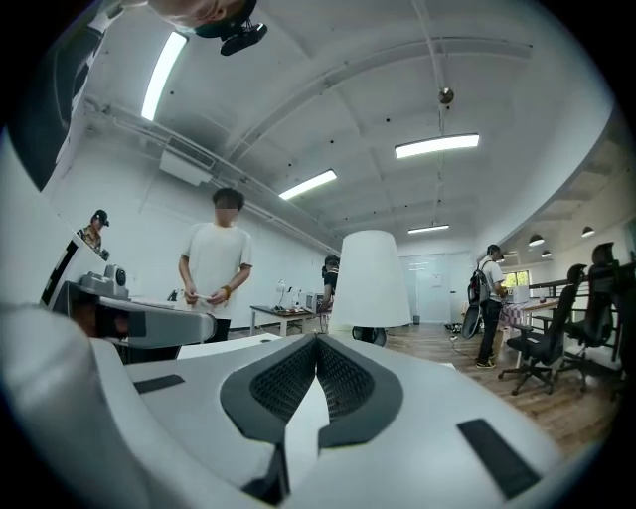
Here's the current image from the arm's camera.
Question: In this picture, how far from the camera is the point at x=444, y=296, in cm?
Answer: The distance between the lens and the point at x=444, y=296 is 390.5 cm.

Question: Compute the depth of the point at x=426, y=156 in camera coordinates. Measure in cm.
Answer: The camera is separated from the point at x=426, y=156 by 230.0 cm.

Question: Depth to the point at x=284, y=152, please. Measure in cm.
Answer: In camera coordinates, the point at x=284, y=152 has a depth of 254.0 cm.

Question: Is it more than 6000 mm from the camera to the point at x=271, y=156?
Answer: No.

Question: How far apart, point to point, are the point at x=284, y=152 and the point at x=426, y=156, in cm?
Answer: Straight-line distance, the point at x=284, y=152 to the point at x=426, y=156: 281.8 cm.

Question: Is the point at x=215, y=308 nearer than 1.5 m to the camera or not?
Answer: Yes.

